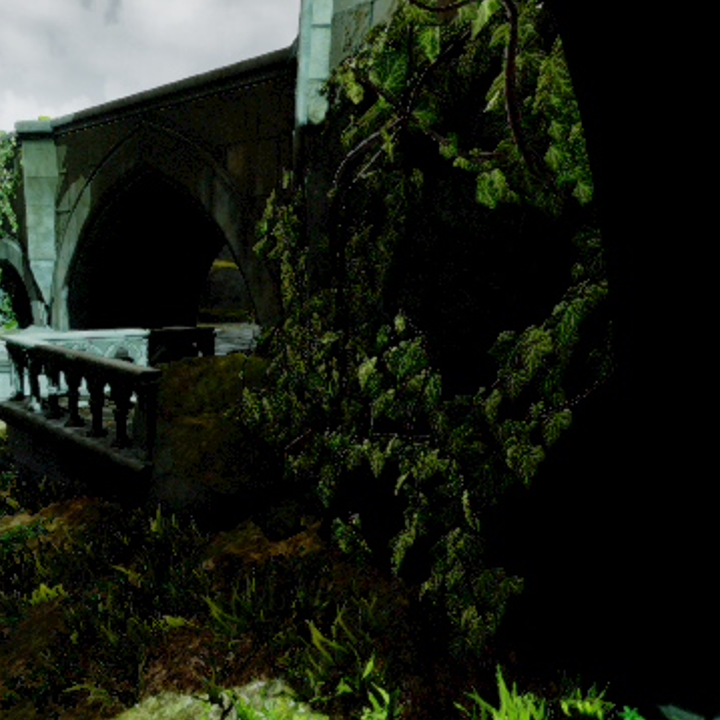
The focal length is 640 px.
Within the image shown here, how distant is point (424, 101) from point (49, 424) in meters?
6.44

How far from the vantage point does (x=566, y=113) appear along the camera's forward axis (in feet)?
10.4

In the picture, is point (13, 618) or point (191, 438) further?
point (191, 438)

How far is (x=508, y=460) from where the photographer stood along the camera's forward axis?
3997mm

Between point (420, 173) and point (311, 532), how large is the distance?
2685 millimetres

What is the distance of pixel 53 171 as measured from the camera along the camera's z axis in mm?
14977

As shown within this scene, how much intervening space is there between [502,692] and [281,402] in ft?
10.3

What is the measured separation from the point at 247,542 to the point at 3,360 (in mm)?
9779

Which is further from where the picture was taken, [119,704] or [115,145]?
[115,145]

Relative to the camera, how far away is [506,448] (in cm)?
396

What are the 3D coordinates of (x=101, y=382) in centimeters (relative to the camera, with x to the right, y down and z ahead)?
(-294, 25, 694)

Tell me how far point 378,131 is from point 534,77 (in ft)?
6.47

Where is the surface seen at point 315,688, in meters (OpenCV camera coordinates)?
(-0.26, 1.96, 3.58)

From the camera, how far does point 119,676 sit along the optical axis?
378 cm

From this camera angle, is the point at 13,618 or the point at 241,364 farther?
the point at 241,364

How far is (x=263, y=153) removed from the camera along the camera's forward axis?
10.6 m

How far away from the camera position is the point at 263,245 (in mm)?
6297

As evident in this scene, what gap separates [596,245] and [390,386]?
5.35 ft

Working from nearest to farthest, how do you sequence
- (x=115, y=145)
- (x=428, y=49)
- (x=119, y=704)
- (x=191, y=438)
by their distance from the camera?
(x=428, y=49), (x=119, y=704), (x=191, y=438), (x=115, y=145)

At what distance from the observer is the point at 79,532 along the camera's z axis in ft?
18.4

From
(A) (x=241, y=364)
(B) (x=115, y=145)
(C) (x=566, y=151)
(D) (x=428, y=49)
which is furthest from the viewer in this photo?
(B) (x=115, y=145)

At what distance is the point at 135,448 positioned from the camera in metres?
6.74

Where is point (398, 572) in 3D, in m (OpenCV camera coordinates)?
(0.26, 1.53, 4.50)
